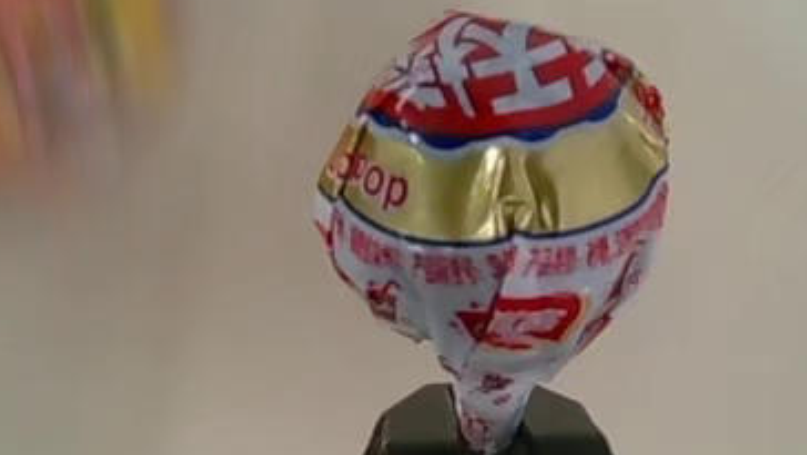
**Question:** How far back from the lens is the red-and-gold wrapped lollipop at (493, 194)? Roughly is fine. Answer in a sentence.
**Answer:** The z-distance from the camera to the red-and-gold wrapped lollipop at (493, 194) is 7 centimetres.

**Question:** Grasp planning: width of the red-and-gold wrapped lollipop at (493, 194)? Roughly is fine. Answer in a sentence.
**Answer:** The real-world width of the red-and-gold wrapped lollipop at (493, 194) is close to 3 centimetres.

